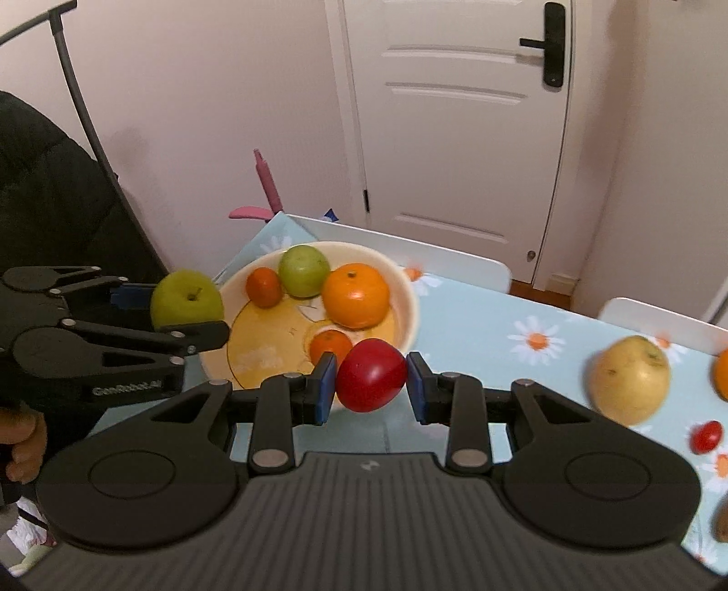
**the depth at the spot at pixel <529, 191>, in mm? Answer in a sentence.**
Looking through the camera, the spot at pixel <529, 191> is about 1096 mm away.

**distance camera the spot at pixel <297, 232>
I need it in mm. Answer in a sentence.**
In this image, the depth of the spot at pixel <297, 232> is roughly 402 mm.

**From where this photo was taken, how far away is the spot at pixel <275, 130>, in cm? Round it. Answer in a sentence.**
From where the picture was taken, the spot at pixel <275, 130> is about 97 cm away.

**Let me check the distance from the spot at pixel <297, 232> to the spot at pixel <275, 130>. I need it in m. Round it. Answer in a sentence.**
The distance from the spot at pixel <297, 232> to the spot at pixel <275, 130> is 0.73 m.

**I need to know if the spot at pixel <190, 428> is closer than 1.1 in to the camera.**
No.

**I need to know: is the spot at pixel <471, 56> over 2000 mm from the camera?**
No.

